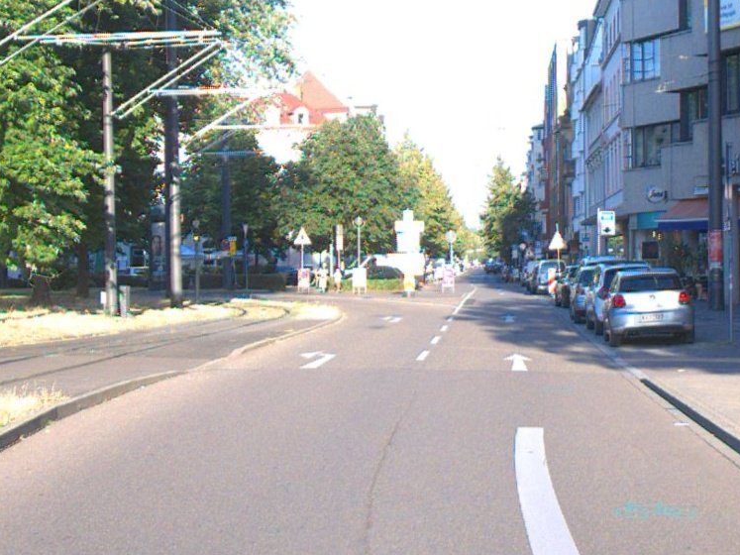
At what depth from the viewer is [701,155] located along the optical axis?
49.8 meters

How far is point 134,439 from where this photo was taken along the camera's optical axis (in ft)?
47.0

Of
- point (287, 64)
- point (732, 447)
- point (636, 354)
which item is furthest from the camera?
point (287, 64)

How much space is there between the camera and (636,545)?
8.99 metres

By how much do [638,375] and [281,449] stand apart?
1072 centimetres

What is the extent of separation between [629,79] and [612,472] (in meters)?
66.7

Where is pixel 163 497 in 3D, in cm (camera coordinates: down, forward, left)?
(139, 1066, 137)

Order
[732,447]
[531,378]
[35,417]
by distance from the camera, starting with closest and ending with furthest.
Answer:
1. [732,447]
2. [35,417]
3. [531,378]

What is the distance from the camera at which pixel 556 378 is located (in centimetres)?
2226

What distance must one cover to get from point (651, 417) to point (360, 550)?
8428 mm

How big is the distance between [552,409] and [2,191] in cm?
2191

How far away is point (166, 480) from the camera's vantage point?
37.8ft

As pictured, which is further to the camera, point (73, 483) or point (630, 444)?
point (630, 444)

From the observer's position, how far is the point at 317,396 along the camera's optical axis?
19385 millimetres

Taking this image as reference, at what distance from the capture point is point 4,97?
3504cm

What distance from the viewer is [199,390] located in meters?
20.3

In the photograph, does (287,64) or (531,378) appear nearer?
(531,378)

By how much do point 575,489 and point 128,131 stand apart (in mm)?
37132

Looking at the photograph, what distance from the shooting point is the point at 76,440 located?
14.3 meters

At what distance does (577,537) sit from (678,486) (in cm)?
242

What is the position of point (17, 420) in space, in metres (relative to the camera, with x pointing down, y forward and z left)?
(1.27, 15.00, 3.29)

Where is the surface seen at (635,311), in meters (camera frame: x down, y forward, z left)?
(0.64, 31.02, -5.16)

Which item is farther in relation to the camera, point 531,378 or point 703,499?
point 531,378
